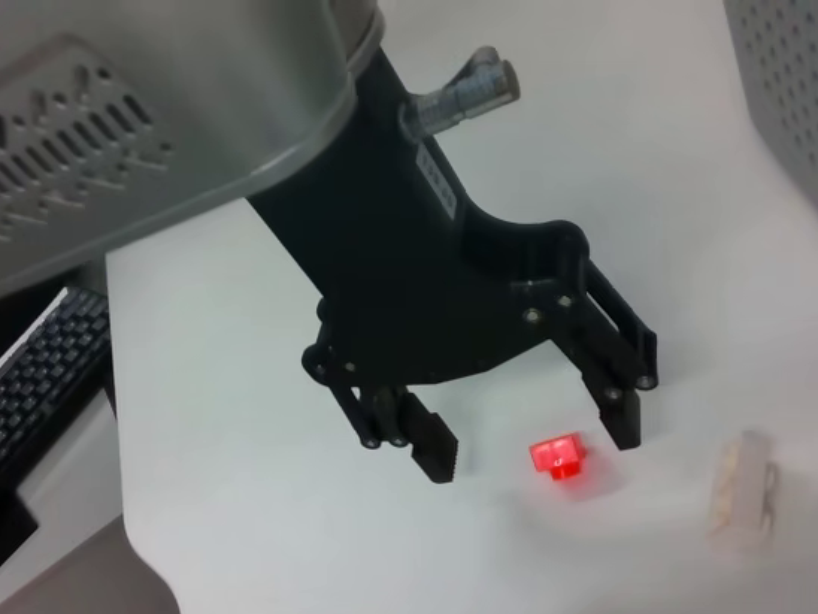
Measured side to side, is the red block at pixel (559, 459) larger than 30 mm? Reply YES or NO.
NO
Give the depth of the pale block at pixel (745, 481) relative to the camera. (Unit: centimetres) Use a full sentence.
The estimated depth of the pale block at pixel (745, 481) from the camera is 27.6 cm.
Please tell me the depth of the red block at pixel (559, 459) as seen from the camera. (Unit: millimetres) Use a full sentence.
The distance from the camera to the red block at pixel (559, 459) is 309 mm.
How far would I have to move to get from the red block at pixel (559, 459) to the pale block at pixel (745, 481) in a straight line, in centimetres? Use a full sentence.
distance from the red block at pixel (559, 459) to the pale block at pixel (745, 481) is roughly 5.9 cm
